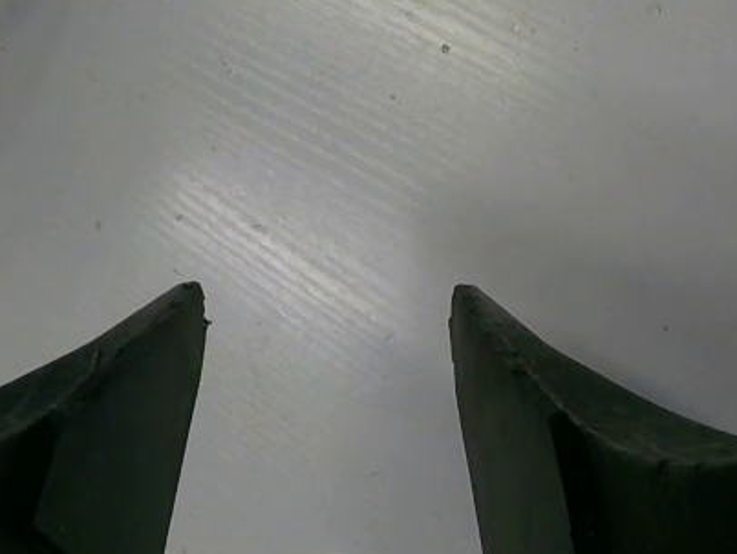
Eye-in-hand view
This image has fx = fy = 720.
Input: Camera distance of the point at column 245, row 59 in centimeters?
Output: roughly 24 cm
Input: Camera distance of the point at column 350, row 414 in centimeters?
Output: roughly 25 cm
Input: Camera distance of the point at column 710, row 436 in centimeters?
Output: roughly 8 cm
Input: Camera distance of the point at column 28, row 271 in centimeters?
Output: roughly 27 cm
Input: Camera distance of the point at column 363, row 225 in centimeters?
Output: roughly 24 cm
Input: Camera distance of the point at column 684, row 13 in centimeters?
Output: roughly 21 cm
Input: Looking at this photo, what's the depth of the point at column 361, row 134 in centimeters?
Output: roughly 24 cm
Input: distance the point at column 684, row 13 and the point at column 28, row 271
(in centimeters)
Output: roughly 25 cm
